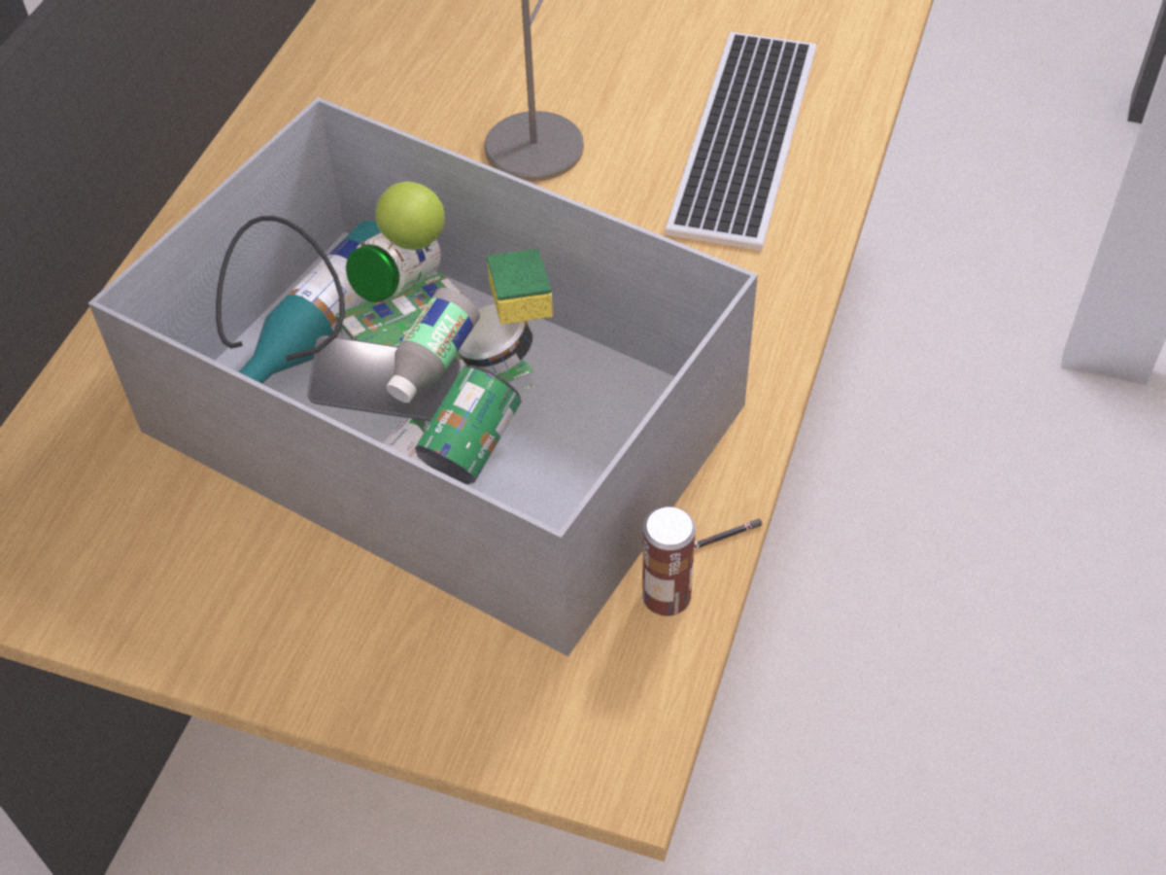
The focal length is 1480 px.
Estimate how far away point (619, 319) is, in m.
1.775
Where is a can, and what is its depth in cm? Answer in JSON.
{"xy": [668, 561], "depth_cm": 150.1}
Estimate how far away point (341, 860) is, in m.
2.318
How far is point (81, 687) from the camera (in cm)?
210.4
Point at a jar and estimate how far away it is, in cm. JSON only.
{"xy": [389, 268], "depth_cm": 171.9}
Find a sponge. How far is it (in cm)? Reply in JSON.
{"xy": [520, 286], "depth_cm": 163.6}
